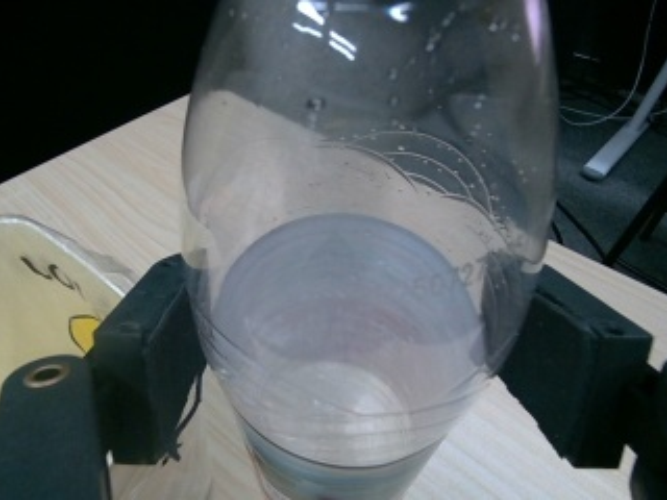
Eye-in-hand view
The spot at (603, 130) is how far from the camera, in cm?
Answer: 175.8 cm
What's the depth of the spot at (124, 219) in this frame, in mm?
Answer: 440 mm
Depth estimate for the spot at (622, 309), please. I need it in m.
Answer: 0.394 m
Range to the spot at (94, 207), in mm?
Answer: 450 mm
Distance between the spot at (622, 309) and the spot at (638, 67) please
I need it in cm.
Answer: 191.3 cm
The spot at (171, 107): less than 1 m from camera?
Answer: yes
